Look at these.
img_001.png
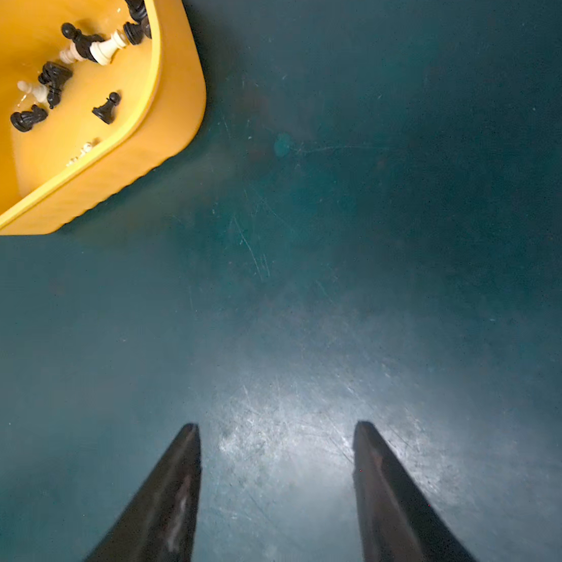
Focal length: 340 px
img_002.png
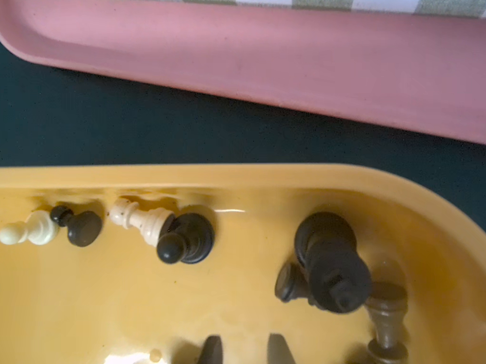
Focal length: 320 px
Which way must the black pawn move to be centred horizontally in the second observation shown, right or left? right
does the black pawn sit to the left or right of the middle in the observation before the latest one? left
